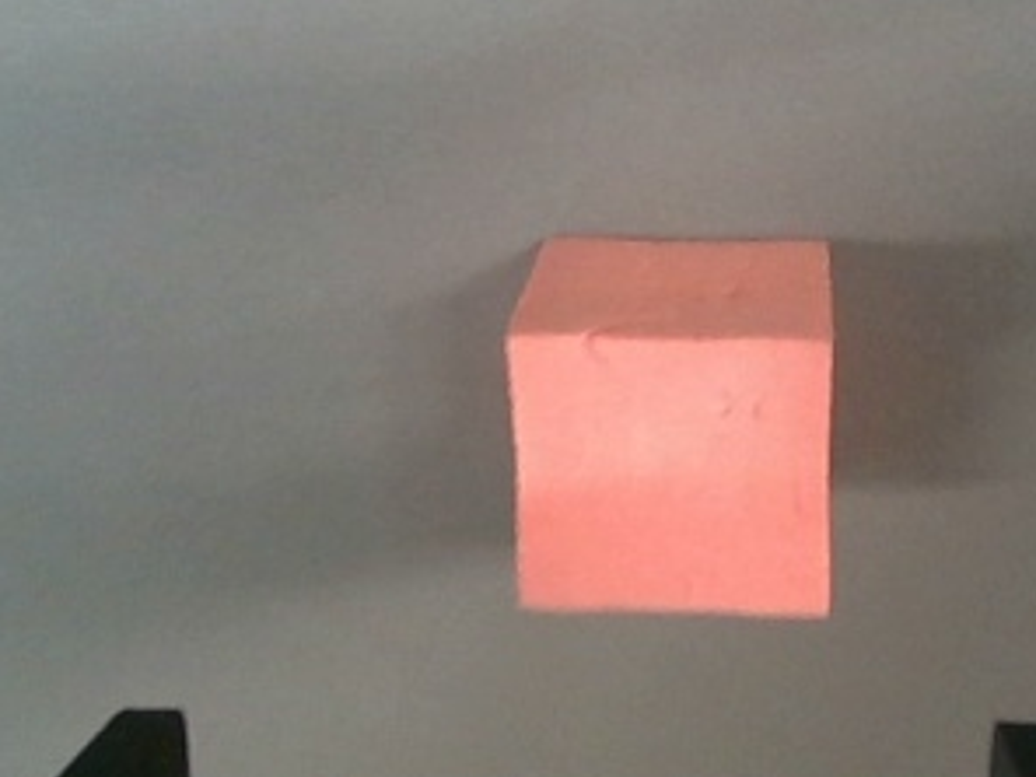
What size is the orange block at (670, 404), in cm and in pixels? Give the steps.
True size: about 7.5 cm
Endpoints: (670, 243), (670, 610)
Size in the image = 610 - 243 = 367 px
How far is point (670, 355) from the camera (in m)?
0.244
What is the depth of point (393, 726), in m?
0.349
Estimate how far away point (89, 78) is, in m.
0.294
